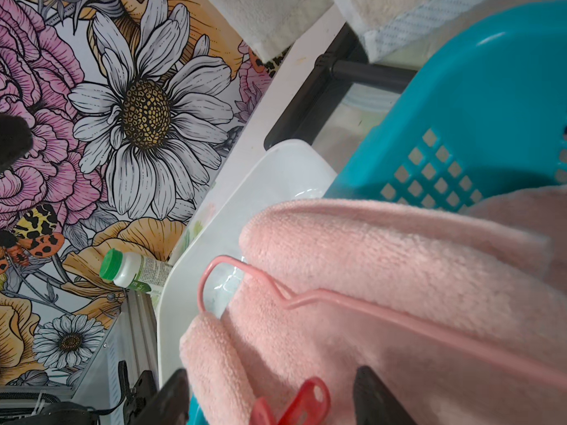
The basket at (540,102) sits 15.4 cm from the gripper's fingertips.
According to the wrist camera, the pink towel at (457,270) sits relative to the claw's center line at 3.5 cm up.
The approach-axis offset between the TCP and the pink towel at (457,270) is 1.0 cm.
